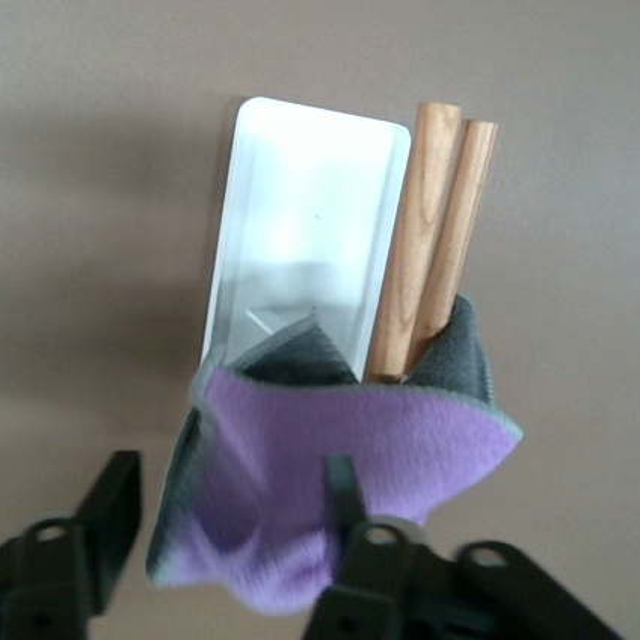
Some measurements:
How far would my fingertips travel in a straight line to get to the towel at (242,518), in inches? It's 0.3 inches.
